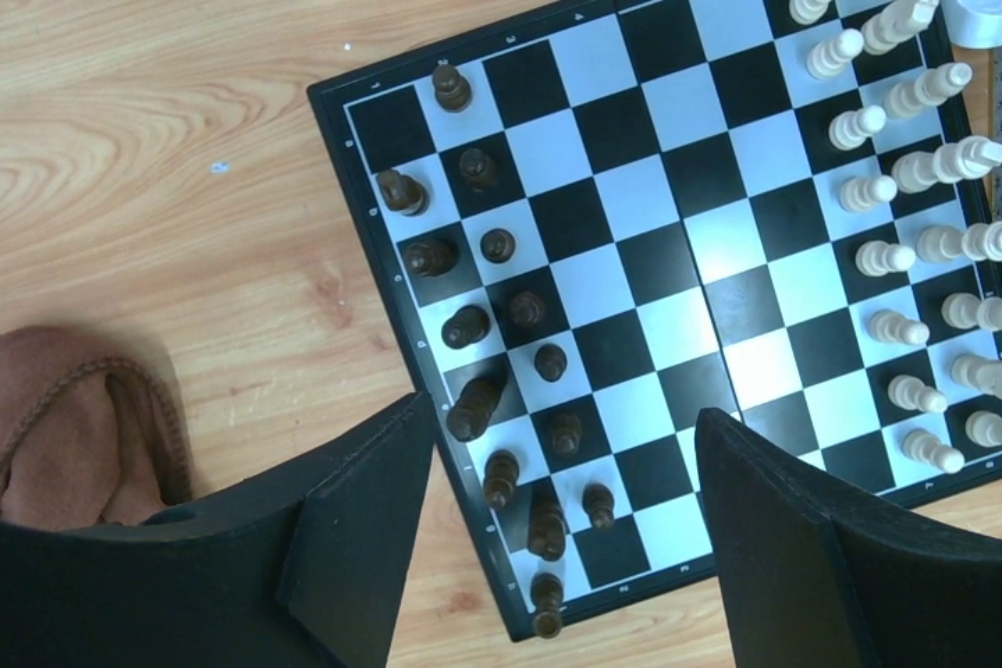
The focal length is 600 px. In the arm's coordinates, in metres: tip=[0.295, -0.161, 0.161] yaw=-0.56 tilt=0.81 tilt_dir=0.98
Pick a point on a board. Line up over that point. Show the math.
Board: pixel (647, 114)
Where the gripper would land: (557, 364)
Gap right in the image ≈ 0.039 m
Gap up in the image ≈ 0.113 m
Image right, in the arm's axes = (cos(yaw), sin(yaw)) = (cos(-0.56), sin(-0.56)) = (0.847, -0.531)
Image up, in the arm's axes = (-sin(yaw), cos(yaw)) = (0.531, 0.847)
Move = gap right × image right + gap up × image up = 0.039 × (0.847, -0.531) + 0.113 × (0.531, 0.847) = (0.093, 0.075) m
Goal = tip + move = (0.295, -0.161) + (0.093, 0.075) = (0.388, -0.086) m
Length of the move = √(0.093² + 0.075²) = 0.119 m
Lined up before the move (within 0.02 m)? 0.119 ≥ 0.02, so no
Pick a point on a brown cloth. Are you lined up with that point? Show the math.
Brown cloth: pixel (74, 437)
Where the gripper would land: (557, 364)
Gap right in the image ≈ -0.209 m
Gap up in the image ≈ -0.035 m
Image right, in the arm's axes = (cos(yaw), sin(yaw)) = (cos(-0.56), sin(-0.56)) = (0.847, -0.531)
Image up, in the arm's axes = (-sin(yaw), cos(yaw)) = (0.531, 0.847)
Move = gap right × image right + gap up × image up = -0.209 × (0.847, -0.531) + (-0.035) × (0.531, 0.847) = (-0.196, 0.081) m
Goal = tip + move = (0.295, -0.161) + (-0.196, 0.081) = (0.099, -0.080) m
Length of the move = √((-0.196)² + 0.081²) = 0.212 m
Lined up (within 0.02 m)? 0.212 ≥ 0.02, so no
